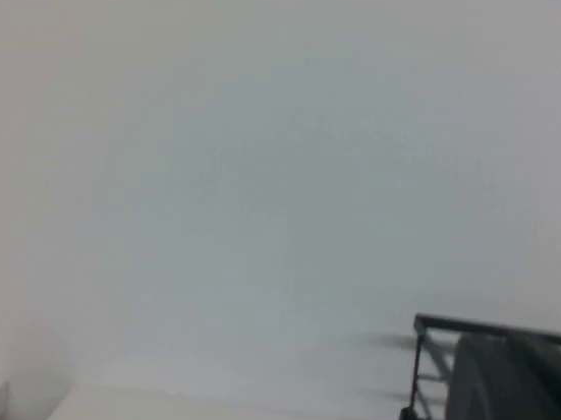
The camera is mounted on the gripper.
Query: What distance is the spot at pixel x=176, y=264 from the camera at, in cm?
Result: 58.9 cm.
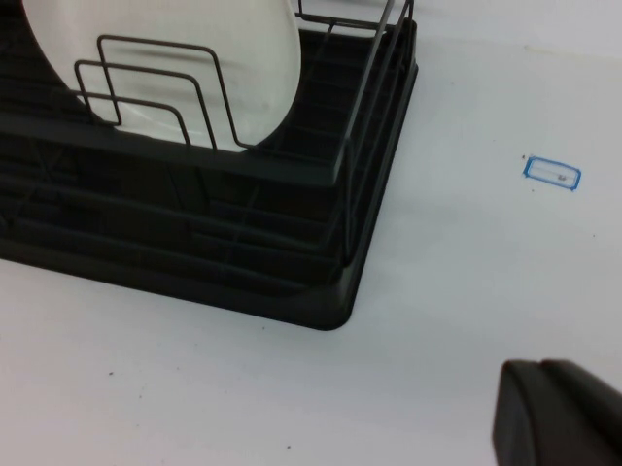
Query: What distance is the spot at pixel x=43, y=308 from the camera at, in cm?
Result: 36.1 cm.
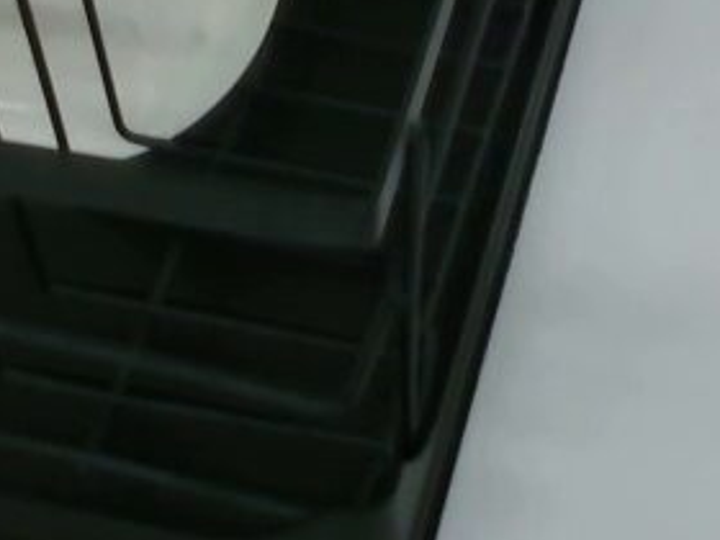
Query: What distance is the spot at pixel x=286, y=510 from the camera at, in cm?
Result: 32.5 cm.
